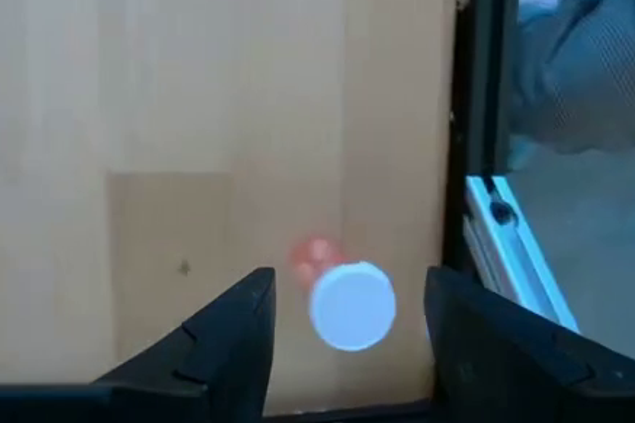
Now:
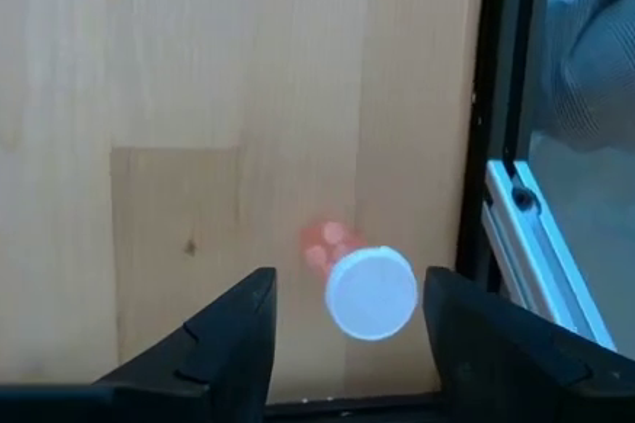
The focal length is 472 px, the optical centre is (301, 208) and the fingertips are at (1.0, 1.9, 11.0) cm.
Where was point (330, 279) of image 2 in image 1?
[314, 295]
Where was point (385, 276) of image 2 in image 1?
[365, 290]
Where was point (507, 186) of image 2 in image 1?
[486, 201]
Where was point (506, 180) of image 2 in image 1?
[484, 195]
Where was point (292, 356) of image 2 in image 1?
[284, 370]
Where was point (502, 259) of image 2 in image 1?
[483, 272]
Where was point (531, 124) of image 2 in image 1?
[510, 135]
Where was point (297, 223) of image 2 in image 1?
[284, 241]
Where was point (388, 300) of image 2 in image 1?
[369, 312]
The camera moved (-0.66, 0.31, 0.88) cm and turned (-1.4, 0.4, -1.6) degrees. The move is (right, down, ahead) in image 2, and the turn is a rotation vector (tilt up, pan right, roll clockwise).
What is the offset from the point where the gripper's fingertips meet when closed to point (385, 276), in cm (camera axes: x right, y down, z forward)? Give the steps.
Same point in image 1: (365, 290)
Lens distortion: small
Without the rotation = (365, 290) rotated by (1.4, -0.4, 1.6) degrees = (359, 280)
Parallax in x = 359 - 385 = -26 px
Pixels from centre = 359 - 301 = 58 px
Depth = (focal length * move right - pixels from centre * move ahead) / parallax = (472 * (-0.66) - 58 * 0.88) / (-26) = (-311.52 - 51.04) / (-26) = -362.56 / (-26) = 13.9 cm
Right of the camera = (x - centre x) * depth / focal length = (385 - 301) * 13.9 / 472 = 2.5 cm
Down from the camera = (y - centre y) * depth / focal length = (276 - 208) * 13.9 / 472 = 2.0 cm
Offset = (right, down, depth) - fingertips = (2.5, 2.0, 13.9) - (1.0, 1.9, 11.0) = (1.5, 0.1, 2.9) cm
Between the fingers? no
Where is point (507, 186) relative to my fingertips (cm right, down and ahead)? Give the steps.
Same point in image 1: (486, 201)
Lens distortion: small
Without the rotation = (486, 201) rotated by (1.4, -0.4, 1.6) degrees = (483, 195)
Parallax in x = 483 - 507 = -24 px
Pixels from centre = 483 - 301 = 182 px
Depth = (focal length * move right - pixels from centre * move ahead) / parallax = (472 * (-0.66) - 182 * 0.88) / (-24) = (-311.52 - 160.16) / (-24) = -471.68 / (-24) = 19.7 cm
Right of the camera = (x - centre x) * depth / focal length = (507 - 301) * 19.7 / 472 = 8.6 cm
Down from the camera = (y - centre y) * depth / focal length = (186 - 208) * 19.7 / 472 = -0.9 cm
Offset = (right, down, depth) - fingertips = (8.6, -0.9, 19.7) - (1.0, 1.9, 11.0) = (7.6, -2.8, 8.7) cm
Between the fingers? no
